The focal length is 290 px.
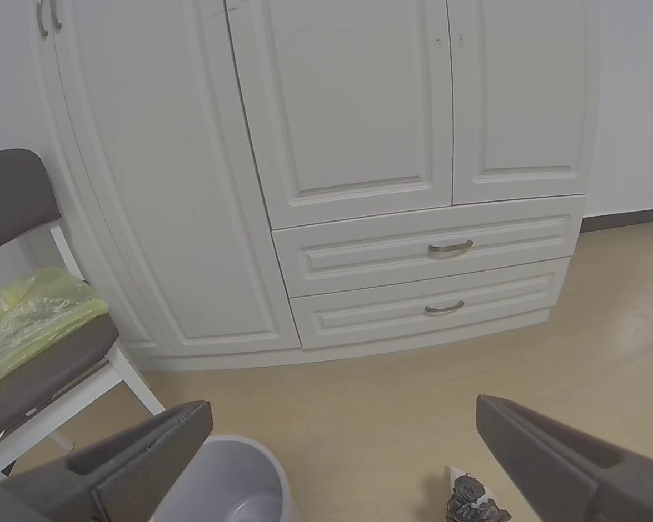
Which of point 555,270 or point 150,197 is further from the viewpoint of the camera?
point 555,270

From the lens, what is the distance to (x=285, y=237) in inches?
24.52

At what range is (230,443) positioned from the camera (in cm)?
42.1

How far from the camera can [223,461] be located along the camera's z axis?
1.427ft

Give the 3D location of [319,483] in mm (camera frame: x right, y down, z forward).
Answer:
(-19, 485, 533)

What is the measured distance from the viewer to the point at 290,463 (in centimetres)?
58.2

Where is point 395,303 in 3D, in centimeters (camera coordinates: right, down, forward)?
(17.8, 10.9, 72.1)

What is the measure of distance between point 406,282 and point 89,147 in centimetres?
80.0

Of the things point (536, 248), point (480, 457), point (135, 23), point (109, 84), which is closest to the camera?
point (135, 23)

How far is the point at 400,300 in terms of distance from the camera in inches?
28.25

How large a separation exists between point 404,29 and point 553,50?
33.3 cm

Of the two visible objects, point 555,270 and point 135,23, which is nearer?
point 135,23

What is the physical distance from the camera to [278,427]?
2.202ft

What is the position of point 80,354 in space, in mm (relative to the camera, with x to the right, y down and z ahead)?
(-374, 140, 347)

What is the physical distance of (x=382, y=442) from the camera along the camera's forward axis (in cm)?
59.9

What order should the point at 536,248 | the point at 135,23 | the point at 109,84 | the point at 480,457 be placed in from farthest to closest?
the point at 536,248, the point at 480,457, the point at 109,84, the point at 135,23

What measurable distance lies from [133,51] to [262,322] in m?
0.685

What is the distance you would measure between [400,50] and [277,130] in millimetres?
272

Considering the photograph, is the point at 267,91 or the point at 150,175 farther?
the point at 150,175

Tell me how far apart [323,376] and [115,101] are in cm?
84.7

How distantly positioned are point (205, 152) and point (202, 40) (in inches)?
8.38

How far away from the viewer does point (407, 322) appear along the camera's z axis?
756 mm

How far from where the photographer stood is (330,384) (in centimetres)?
76.9
